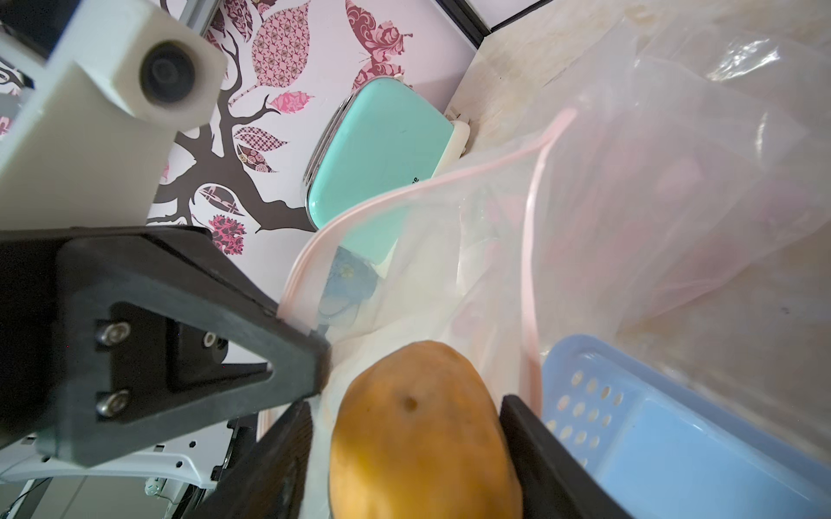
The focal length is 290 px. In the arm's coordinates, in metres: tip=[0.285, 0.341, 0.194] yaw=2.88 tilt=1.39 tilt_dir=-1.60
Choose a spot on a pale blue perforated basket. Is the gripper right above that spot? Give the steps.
Pale blue perforated basket: pixel (679, 460)
Going straight down, the gripper lands at: (407, 415)
Gap right in the image ≈ 0.029 m
Gap up in the image ≈ 0.011 m (measured in the arm's xy plane; from this camera angle, the point appears below the landing spot)
Image right, in the arm's axes = (cos(yaw), sin(yaw)) = (cos(2.88), sin(2.88)) = (-0.966, 0.259)
Image up, in the arm's axes = (-sin(yaw), cos(yaw)) = (-0.259, -0.966)
Move = gap right × image right + gap up × image up = 0.029 × (-0.966, 0.259) + 0.011 × (-0.259, -0.966) = (-0.031, -0.003) m
New position = tip + move = (0.285, 0.341) + (-0.031, -0.003) = (0.254, 0.338) m
Length of the move = √((-0.031)² + (-0.003)²) = 0.031 m
Lined up (within 0.02 m)? 0.031 ≥ 0.02, so no
